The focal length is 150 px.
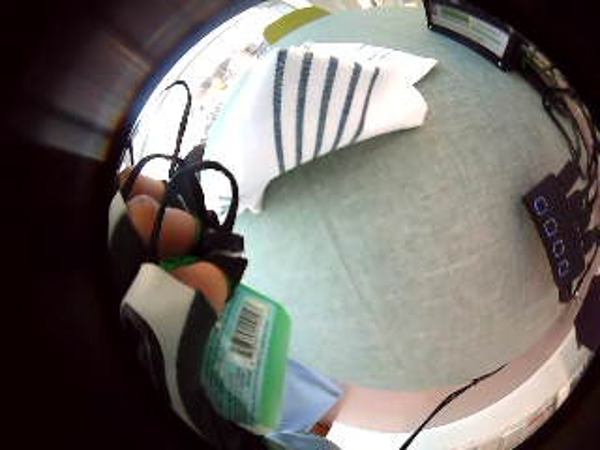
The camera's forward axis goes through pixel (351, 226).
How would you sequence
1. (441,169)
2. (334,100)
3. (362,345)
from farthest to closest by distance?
(362,345) > (441,169) > (334,100)

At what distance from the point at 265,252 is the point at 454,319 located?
0.231 metres

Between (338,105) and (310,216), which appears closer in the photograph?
(338,105)

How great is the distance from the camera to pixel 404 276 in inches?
4.72

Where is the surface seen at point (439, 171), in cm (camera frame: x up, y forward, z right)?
(4.2, 10.0, 6.7)

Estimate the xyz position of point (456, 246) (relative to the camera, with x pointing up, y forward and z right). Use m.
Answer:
(-0.015, 0.102, 0.082)

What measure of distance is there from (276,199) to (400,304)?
173 millimetres

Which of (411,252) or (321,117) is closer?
(321,117)

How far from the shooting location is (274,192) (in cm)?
16.6

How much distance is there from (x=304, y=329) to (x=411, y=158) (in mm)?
230

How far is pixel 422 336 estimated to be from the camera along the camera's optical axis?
0.384ft

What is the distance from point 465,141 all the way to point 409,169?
0.056 metres

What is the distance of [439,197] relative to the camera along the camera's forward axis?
10.3 cm

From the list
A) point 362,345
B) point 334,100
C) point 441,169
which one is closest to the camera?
point 334,100

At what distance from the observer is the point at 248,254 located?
0.653ft

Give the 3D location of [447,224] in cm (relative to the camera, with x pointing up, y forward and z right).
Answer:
(0.2, 10.3, 7.3)

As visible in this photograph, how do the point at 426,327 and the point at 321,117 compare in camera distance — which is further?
the point at 426,327

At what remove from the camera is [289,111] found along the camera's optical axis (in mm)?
57

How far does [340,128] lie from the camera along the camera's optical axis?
75 mm

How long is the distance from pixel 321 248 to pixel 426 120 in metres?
0.151

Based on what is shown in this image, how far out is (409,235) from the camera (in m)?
0.115

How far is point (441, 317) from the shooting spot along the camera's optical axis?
0.110 metres

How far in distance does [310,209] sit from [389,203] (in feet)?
0.250
